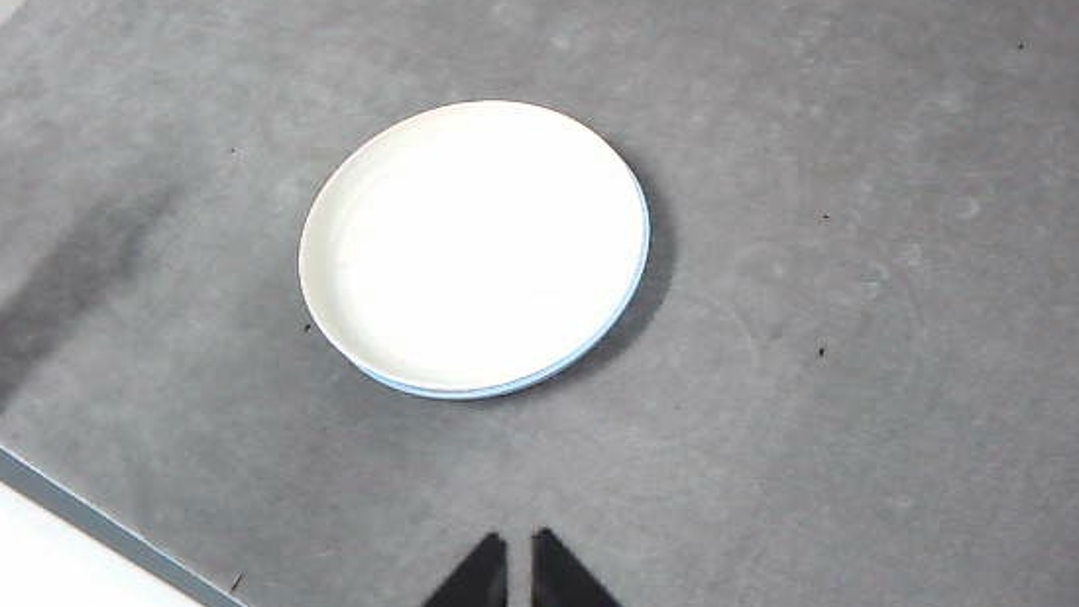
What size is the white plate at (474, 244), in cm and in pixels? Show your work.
Actual span ≈ 19.7 cm
Edge pixels: (357, 364), (591, 131)
Span in the image = sqrt((591 - 357)^2 + (364 - 131)^2) = 330 px
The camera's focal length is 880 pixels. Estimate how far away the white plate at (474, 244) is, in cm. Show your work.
Depth = focal length * actual span / span in the image = 880 * 19.7 / 330 = 52.5 cm
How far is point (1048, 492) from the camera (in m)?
0.400
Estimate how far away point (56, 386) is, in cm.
56.6
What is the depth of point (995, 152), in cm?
49.4
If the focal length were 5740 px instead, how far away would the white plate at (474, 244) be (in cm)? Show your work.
Depth = focal length * actual span / span in the image = 5740 * 19.7 / 330 = 342.7 cm
